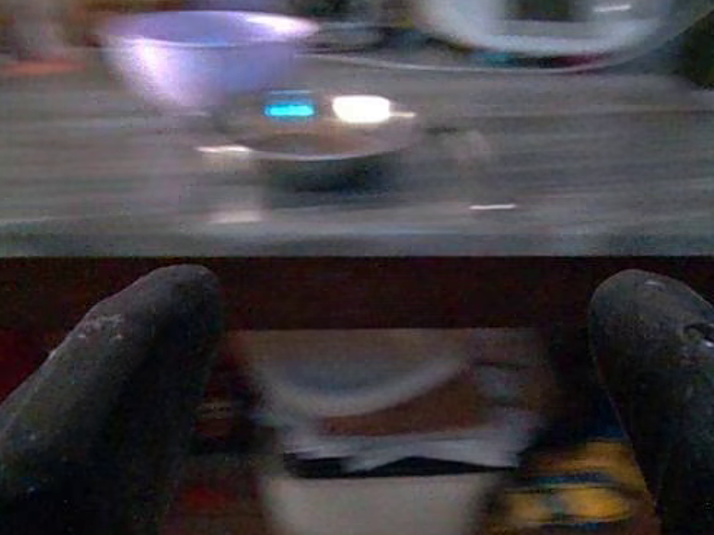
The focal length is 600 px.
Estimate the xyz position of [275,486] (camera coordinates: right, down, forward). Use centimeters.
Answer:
(-11.0, 29.7, 80.4)

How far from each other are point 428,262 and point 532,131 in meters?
0.201

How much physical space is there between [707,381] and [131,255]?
0.293 metres

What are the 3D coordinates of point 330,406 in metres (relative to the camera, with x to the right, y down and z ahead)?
(-0.034, 0.184, 0.785)

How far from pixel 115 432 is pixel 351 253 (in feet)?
0.870

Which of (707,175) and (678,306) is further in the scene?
(707,175)

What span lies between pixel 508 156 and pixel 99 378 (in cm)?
39.7

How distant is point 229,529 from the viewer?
35.97 inches

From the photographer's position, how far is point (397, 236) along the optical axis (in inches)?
12.92

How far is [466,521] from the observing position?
2.851 ft

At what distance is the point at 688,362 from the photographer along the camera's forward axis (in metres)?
0.072

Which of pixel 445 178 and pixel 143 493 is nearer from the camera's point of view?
pixel 143 493

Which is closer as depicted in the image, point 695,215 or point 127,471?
point 127,471

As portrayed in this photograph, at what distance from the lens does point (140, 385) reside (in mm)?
70

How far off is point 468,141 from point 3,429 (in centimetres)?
41.4

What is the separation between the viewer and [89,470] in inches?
2.40

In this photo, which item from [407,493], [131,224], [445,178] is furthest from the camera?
[407,493]

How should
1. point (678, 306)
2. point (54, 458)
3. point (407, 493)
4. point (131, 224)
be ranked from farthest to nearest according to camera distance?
point (407, 493) → point (131, 224) → point (678, 306) → point (54, 458)

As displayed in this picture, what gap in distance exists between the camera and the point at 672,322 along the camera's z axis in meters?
0.079

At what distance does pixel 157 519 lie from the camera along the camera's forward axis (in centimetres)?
7.7

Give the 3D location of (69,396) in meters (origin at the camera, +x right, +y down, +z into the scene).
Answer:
(-0.031, 0.014, 0.063)

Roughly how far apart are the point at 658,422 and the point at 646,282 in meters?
0.024

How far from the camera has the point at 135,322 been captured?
75 millimetres
